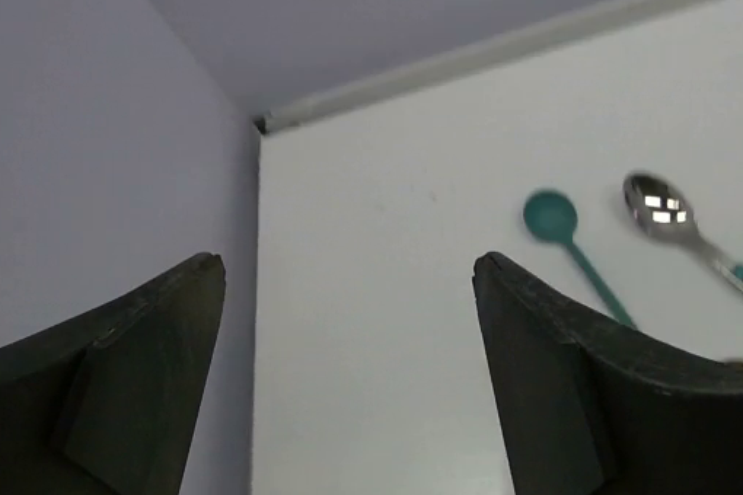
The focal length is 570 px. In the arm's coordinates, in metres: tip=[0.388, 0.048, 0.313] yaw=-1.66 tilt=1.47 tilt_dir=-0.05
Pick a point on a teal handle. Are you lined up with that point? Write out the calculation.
Teal handle: at (611, 300)
Spot straight below the gripper: (515, 442)
Error right in the image ≈ 0.083 m
Error up in the image ≈ 0.093 m
Image right, in the arm's axes = (cos(yaw), sin(yaw)) = (cos(-1.66), sin(-1.66)) = (-0.089, -0.996)
Image up, in the arm's axes = (-sin(yaw), cos(yaw)) = (0.996, -0.089)
Move = error right × image right + error up × image up = 0.083 × (-0.089, -0.996) + 0.093 × (0.996, -0.089) = (0.085, -0.091) m
New position = tip + move = (0.388, 0.048) + (0.085, -0.091) = (0.473, -0.043) m
Length of the move = √(0.085² + (-0.091)²) = 0.125 m
Lined up (within 0.02 m)? 0.125 ≥ 0.02, so no
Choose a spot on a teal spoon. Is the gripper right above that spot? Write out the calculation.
Teal spoon: at (552, 217)
Spot straight below the gripper: (515, 442)
Error right in the image ≈ 0.054 m
Error up in the image ≈ 0.164 m
Image right, in the arm's axes = (cos(yaw), sin(yaw)) = (cos(-1.66), sin(-1.66)) = (-0.089, -0.996)
Image up, in the arm's axes = (-sin(yaw), cos(yaw)) = (0.996, -0.089)
Move = error right × image right + error up × image up = 0.054 × (-0.089, -0.996) + 0.164 × (0.996, -0.089) = (0.159, -0.068) m
New position = tip + move = (0.388, 0.048) + (0.159, -0.068) = (0.547, -0.020) m
Length of the move = √(0.159² + (-0.068)²) = 0.173 m
Lined up (within 0.02 m)? 0.173 ≥ 0.02, so no
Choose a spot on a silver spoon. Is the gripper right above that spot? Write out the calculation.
Silver spoon: at (662, 213)
Spot straight below the gripper: (515, 442)
Error right in the image ≈ 0.131 m
Error up in the image ≈ 0.148 m
Image right, in the arm's axes = (cos(yaw), sin(yaw)) = (cos(-1.66), sin(-1.66)) = (-0.089, -0.996)
Image up, in the arm's axes = (-sin(yaw), cos(yaw)) = (0.996, -0.089)
Move = error right × image right + error up × image up = 0.131 × (-0.089, -0.996) + 0.148 × (0.996, -0.089) = (0.136, -0.144) m
New position = tip + move = (0.388, 0.048) + (0.136, -0.144) = (0.524, -0.096) m
Length of the move = √(0.136² + (-0.144)²) = 0.198 m
Lined up (within 0.02 m)? 0.198 ≥ 0.02, so no
